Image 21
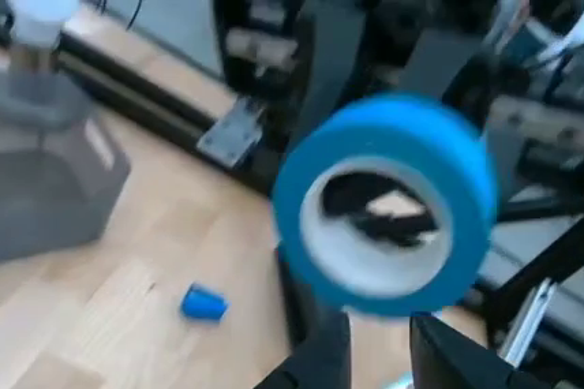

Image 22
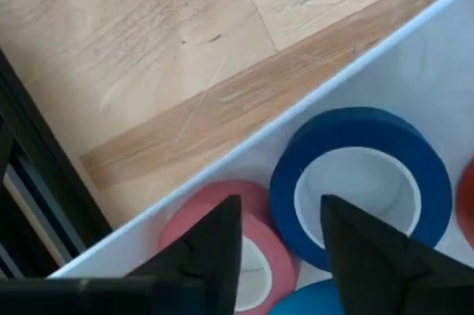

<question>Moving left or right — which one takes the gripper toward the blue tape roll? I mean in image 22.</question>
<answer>right</answer>
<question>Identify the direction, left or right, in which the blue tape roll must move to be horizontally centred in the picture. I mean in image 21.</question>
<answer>left</answer>
